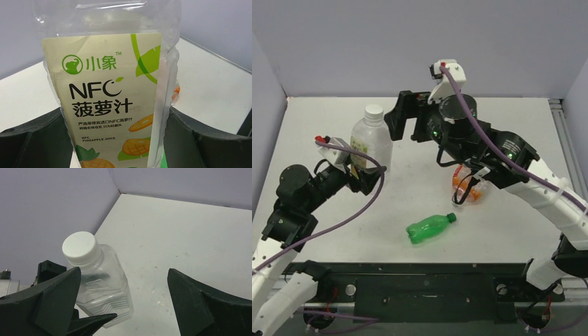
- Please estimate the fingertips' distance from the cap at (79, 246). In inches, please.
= 2.3
